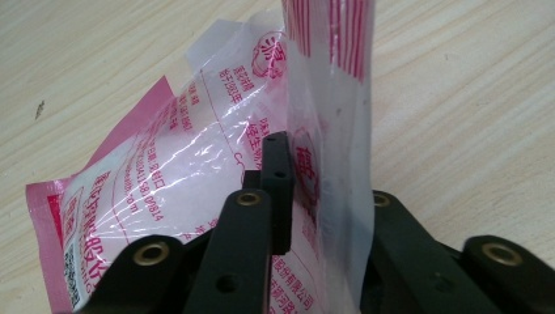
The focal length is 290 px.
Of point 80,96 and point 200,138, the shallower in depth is point 200,138.
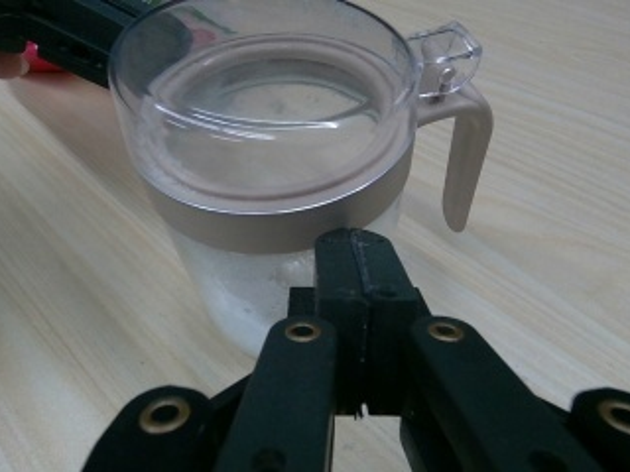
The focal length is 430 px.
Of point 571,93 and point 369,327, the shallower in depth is point 369,327.
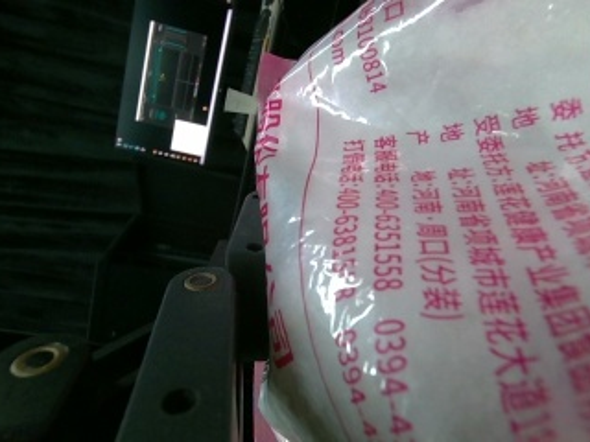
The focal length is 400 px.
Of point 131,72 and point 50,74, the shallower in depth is point 131,72.
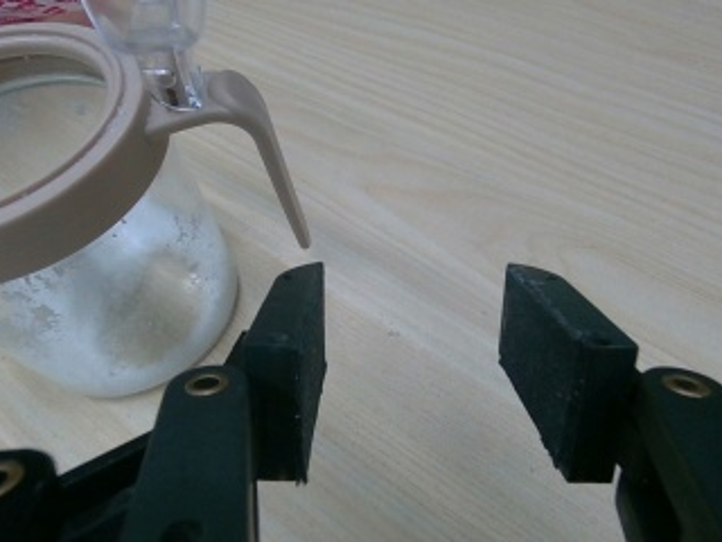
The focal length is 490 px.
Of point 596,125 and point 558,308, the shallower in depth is point 558,308.
